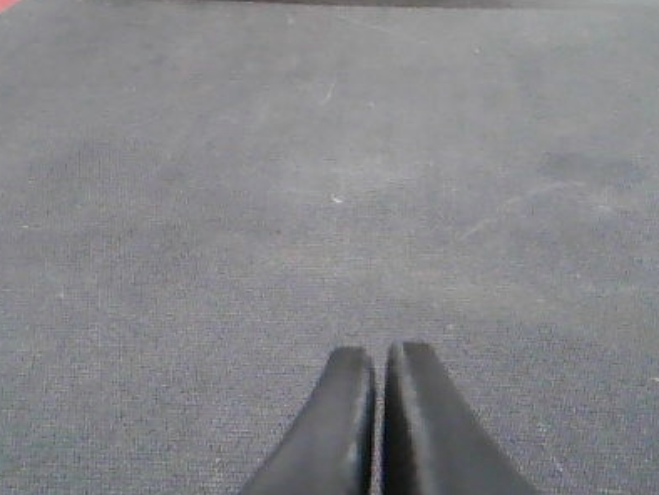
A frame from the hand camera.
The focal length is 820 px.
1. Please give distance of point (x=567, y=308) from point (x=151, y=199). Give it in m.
Around 0.250 m
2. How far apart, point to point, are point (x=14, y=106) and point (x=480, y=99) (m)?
Around 0.350 m
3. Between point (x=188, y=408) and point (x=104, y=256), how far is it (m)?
Around 0.131 m
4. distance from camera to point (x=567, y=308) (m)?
Around 0.397 m
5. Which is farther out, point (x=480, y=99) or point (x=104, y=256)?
Point (x=480, y=99)
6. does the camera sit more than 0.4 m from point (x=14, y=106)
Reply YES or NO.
YES
